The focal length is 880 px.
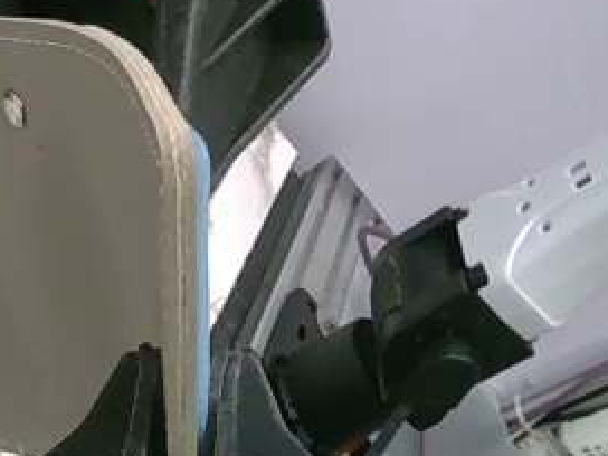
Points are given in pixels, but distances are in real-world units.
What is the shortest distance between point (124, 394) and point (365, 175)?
0.675 m

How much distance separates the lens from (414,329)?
1.436 ft

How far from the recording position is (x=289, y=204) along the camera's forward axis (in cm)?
67.8

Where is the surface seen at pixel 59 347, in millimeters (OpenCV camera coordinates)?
(-48, 23, 166)

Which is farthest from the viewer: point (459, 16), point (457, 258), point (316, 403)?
point (459, 16)

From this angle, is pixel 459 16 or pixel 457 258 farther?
pixel 459 16

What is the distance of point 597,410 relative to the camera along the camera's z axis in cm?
82.1

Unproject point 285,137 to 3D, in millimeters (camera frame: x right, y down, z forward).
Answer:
(-18, -78, 770)

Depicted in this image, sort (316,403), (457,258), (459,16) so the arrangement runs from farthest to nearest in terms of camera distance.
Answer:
(459,16), (316,403), (457,258)

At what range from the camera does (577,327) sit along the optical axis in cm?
81.2

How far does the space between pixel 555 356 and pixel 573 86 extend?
25.9 cm

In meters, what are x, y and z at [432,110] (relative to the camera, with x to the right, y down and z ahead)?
(0.106, -0.097, 0.747)

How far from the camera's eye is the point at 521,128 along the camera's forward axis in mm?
742

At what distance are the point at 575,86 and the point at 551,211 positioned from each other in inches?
13.04

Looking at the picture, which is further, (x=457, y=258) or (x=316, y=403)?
(x=316, y=403)

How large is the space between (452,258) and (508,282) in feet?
0.125

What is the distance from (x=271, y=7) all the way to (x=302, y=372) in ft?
1.026

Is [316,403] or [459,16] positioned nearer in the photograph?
[316,403]

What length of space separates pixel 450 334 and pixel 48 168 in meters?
0.319

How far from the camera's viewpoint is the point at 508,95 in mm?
731

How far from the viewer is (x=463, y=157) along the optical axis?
761mm

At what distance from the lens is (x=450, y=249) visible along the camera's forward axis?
455 mm

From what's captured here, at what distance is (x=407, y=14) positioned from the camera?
714 millimetres
